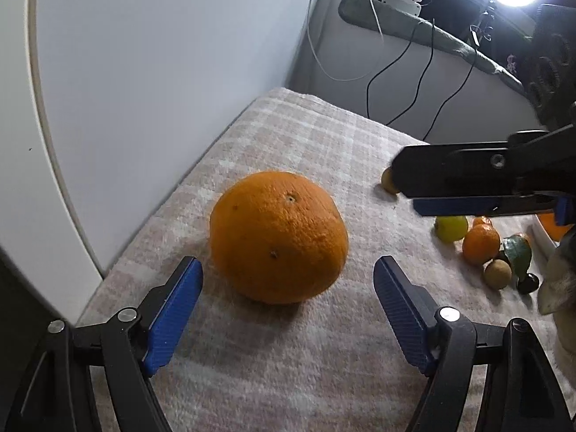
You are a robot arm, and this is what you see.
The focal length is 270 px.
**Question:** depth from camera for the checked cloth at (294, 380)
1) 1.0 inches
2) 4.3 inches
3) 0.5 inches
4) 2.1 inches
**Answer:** 2

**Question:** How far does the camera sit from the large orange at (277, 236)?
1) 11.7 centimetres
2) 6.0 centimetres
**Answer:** 1

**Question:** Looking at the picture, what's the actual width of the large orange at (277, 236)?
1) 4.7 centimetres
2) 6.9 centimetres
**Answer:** 2

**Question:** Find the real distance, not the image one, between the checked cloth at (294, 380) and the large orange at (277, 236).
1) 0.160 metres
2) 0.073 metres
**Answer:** 2

